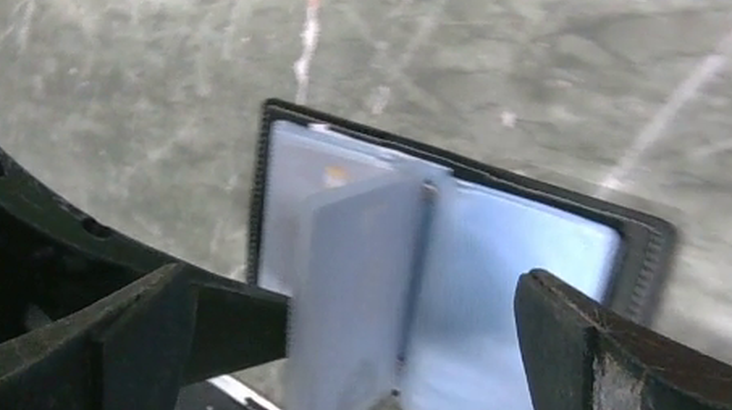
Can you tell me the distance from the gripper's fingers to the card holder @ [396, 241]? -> Approx. 66 mm
